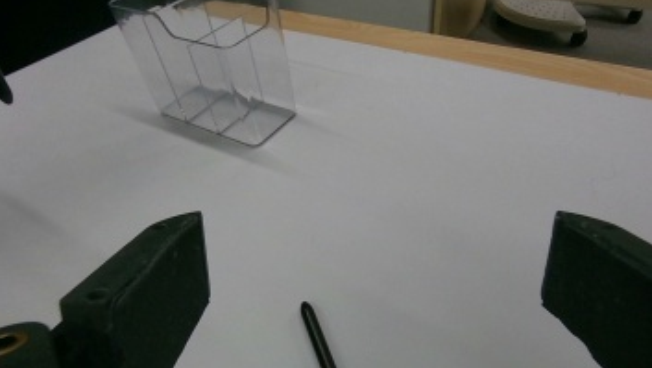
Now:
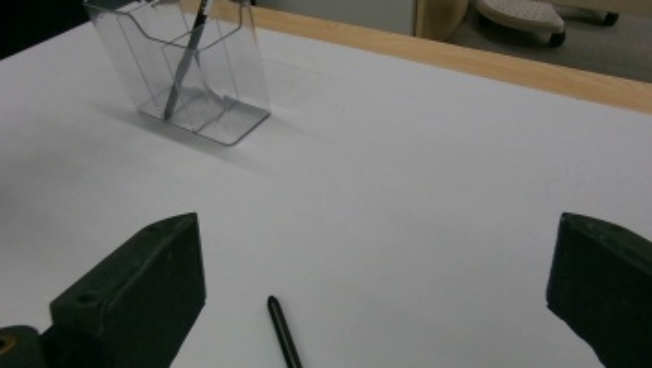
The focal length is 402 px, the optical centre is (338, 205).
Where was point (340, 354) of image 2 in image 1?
[378, 362]
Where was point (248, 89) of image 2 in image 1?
[274, 89]
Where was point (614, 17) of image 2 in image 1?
[637, 15]
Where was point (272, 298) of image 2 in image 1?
[305, 304]
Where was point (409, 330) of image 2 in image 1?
[450, 337]
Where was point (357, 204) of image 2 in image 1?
[389, 205]
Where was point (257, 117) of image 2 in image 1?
[283, 117]
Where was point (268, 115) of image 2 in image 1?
[294, 116]
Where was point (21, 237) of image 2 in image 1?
[48, 241]
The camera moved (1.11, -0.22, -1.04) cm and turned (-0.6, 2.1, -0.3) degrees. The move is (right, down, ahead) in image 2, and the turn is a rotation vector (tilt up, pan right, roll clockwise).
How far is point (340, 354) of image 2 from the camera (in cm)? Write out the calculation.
Same point in image 1: (378, 362)
Lens distortion: small
Corrected for the turn = (378, 362) rotated by (0.6, -2.1, 0.3) degrees = (362, 357)
Parallax in x = 362 - 340 = 22 px
Pixels from centre = 362 - 338 = 24 px
Depth = (focal length * move right - pixels from centre * move ahead) / parallax = (402 * 1.11 - 24 * (-1.04)) / 22 = (446.22 - (-24.96)) / 22 = 471.18 / 22 = 21.4 cm
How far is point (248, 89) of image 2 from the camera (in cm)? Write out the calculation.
Same point in image 1: (274, 89)
Lens distortion: small
Corrected for the turn = (274, 89) rotated by (0.6, -2.1, 0.3) degrees = (259, 83)
Parallax in x = 259 - 248 = 11 px
Pixels from centre = 259 - 338 = -79 px
Depth = (focal length * move right - pixels from centre * move ahead) / parallax = (402 * 1.11 - (-79) * (-1.04)) / 11 = (446.22 - 82.16) / 11 = 364.06 / 11 = 33.1 cm
